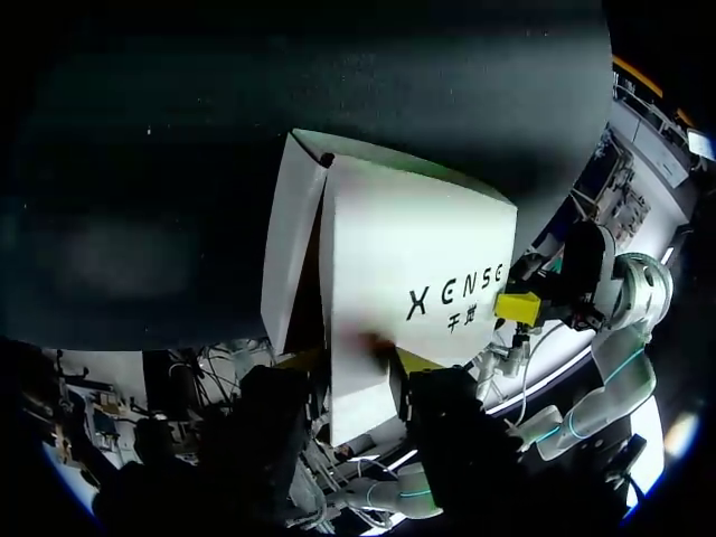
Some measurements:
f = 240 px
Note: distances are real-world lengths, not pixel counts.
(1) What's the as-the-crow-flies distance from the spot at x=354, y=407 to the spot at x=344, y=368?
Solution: About 1.3 inches apart.
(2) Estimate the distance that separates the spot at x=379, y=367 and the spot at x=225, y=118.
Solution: About 5.4 inches, straight-line.
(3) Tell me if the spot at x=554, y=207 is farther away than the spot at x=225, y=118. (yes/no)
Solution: yes
